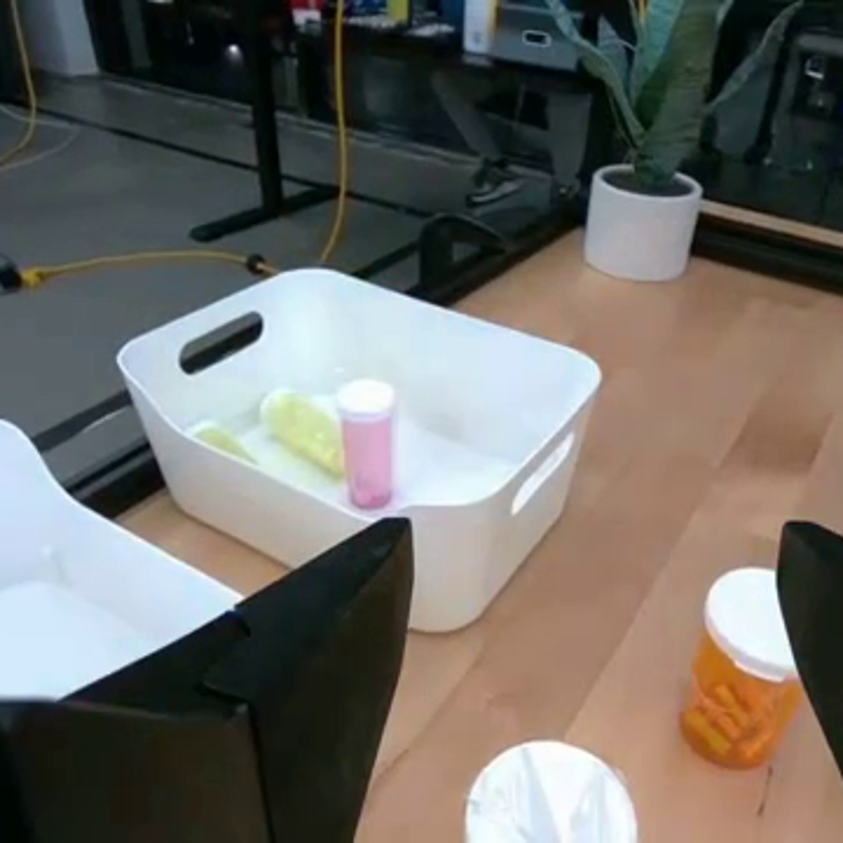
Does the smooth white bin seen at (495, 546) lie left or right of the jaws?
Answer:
left
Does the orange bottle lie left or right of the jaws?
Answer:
right
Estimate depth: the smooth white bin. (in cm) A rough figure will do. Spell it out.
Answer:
thirty-one centimetres
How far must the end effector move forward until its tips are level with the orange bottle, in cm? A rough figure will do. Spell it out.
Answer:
eleven centimetres
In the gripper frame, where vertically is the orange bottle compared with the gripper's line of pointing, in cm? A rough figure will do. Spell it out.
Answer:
eleven centimetres down
